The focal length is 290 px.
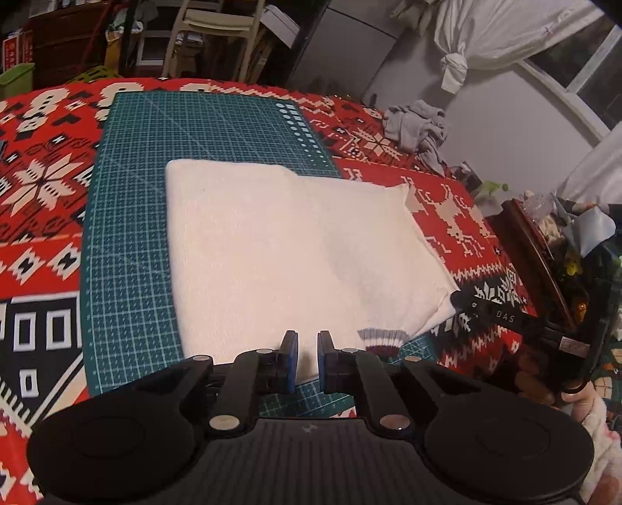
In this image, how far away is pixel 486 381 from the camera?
28.2cm

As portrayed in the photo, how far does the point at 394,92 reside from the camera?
1463 mm

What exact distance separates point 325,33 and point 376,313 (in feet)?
5.172

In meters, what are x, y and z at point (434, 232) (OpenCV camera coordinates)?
(0.179, -0.057, 0.393)

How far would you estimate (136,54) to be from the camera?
3.645 ft

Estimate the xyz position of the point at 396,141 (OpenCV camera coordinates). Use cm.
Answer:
(16.5, -25.0, 50.4)

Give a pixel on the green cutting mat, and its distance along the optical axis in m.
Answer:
(132,218), 0.216 m

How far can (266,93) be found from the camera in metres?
0.431

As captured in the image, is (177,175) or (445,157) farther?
(445,157)

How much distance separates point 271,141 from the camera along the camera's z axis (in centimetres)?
34.9

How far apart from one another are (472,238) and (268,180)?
0.360 metres

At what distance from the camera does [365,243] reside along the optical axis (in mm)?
292

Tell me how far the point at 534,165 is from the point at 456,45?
703mm

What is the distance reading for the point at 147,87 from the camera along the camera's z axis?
32.7cm

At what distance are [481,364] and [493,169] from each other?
3.842ft

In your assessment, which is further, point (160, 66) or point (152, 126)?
point (160, 66)

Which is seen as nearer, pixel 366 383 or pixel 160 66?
pixel 366 383

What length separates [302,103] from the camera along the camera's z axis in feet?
1.495
